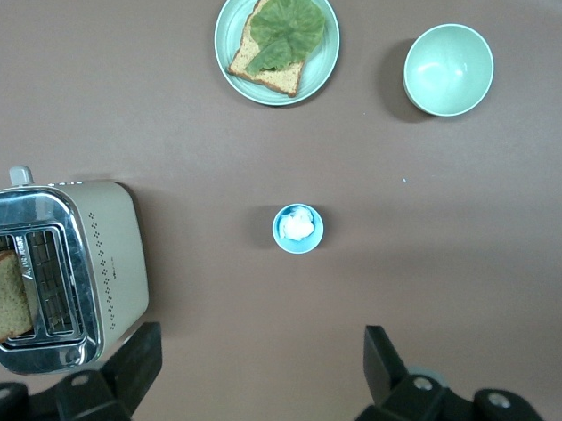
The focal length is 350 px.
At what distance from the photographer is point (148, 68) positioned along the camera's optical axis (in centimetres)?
57.4

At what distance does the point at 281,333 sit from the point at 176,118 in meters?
0.42

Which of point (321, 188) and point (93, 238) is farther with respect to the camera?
point (321, 188)

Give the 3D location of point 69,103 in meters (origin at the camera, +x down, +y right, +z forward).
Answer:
(-0.180, -0.358, 0.583)

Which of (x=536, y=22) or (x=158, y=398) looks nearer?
(x=536, y=22)

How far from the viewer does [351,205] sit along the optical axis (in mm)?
594

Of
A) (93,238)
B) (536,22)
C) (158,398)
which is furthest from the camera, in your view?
(158,398)

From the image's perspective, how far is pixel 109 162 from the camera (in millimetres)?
594

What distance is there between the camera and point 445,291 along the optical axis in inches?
23.88

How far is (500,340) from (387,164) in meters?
0.39

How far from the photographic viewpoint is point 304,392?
63.7 centimetres

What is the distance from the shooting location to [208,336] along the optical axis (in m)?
0.63

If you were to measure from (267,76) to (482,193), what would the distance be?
41.2 cm

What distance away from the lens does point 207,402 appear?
25.37 inches

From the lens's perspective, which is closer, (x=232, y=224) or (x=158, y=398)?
(x=232, y=224)

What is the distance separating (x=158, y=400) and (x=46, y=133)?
0.52m

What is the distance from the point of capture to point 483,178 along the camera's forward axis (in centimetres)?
58.1

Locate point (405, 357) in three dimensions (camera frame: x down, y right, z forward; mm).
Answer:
(269, 228, 623)

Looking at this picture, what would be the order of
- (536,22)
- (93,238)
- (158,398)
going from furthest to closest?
(158,398) > (536,22) > (93,238)

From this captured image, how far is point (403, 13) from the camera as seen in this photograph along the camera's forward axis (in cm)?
55.4

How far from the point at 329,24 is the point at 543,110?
384mm

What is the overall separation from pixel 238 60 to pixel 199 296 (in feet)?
1.33

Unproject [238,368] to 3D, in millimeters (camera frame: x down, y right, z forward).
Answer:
(292, -79, 634)
